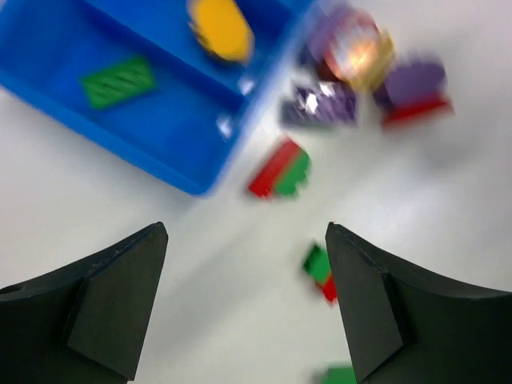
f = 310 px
What would you say the width of the green brick near [129, 79] is, in millimeters?
34
Give the true size of the green brick near [129, 79] along its longest axis. [millimeters]
64
